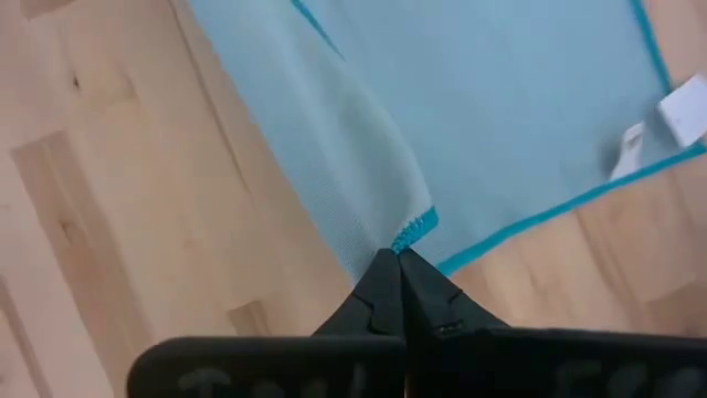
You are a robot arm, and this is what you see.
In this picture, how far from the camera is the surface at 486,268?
0.241 m.
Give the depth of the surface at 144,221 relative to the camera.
0.234 m.
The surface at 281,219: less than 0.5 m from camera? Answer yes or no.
Yes.
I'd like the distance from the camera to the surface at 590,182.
0.244 m.
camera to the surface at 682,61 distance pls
0.246 m.
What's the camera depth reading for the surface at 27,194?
0.231 m.
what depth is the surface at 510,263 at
0.242 m.
